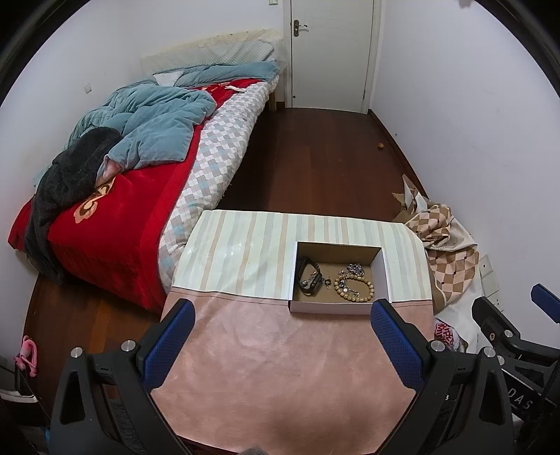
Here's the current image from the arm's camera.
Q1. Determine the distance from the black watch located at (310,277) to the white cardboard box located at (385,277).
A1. 15.3 cm

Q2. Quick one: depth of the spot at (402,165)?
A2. 139.5 cm

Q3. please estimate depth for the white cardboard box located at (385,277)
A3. 35.6 cm

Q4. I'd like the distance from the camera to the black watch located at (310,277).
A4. 43.4 cm

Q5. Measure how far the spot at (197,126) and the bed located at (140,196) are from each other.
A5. 39.7 cm

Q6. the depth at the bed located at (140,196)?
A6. 51.4 cm

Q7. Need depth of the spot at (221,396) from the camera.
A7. 29.4 cm

